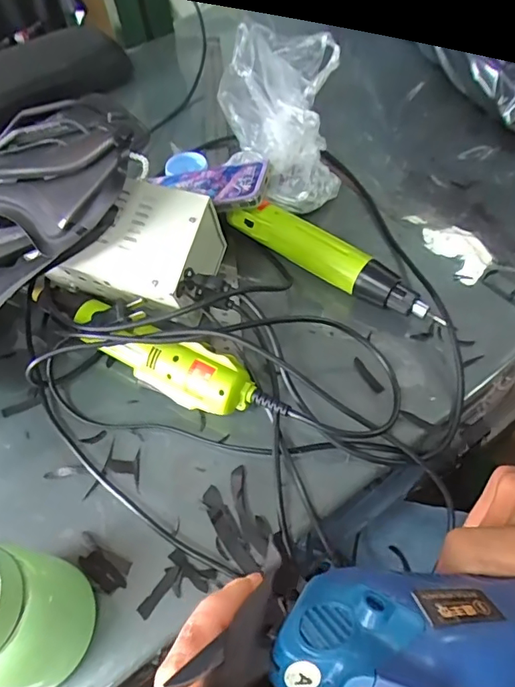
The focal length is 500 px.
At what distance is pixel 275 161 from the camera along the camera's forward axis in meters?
0.544

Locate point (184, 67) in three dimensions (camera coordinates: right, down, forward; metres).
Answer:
(-0.125, -0.472, 0.858)

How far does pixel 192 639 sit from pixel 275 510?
0.225m

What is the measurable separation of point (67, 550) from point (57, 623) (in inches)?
2.67

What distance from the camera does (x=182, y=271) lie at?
16.15 inches

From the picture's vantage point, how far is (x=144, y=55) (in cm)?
76.5

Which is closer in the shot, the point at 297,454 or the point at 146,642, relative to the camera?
the point at 146,642

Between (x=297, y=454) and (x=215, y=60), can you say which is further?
(x=215, y=60)

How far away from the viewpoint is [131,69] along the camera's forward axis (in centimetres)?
74.9

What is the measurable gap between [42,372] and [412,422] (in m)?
0.322

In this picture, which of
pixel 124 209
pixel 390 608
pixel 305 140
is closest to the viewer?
pixel 390 608

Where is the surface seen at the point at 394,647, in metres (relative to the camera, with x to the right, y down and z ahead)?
(0.039, 0.087, 0.143)

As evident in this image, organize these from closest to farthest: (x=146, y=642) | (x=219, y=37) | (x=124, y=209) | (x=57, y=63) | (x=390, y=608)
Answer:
(x=390, y=608) → (x=146, y=642) → (x=124, y=209) → (x=57, y=63) → (x=219, y=37)

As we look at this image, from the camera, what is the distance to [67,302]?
18.15 inches

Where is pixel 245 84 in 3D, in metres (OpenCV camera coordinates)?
(-0.014, -0.292, 0.563)

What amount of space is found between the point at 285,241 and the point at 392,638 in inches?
15.52

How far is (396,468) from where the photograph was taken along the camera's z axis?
397 mm

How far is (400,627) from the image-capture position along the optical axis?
14.9 cm

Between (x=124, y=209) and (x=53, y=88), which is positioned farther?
(x=53, y=88)

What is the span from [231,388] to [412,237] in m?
0.265

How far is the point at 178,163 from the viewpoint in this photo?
60.2cm

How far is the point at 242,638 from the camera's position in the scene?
5.66 inches

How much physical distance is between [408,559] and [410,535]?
0.077 ft
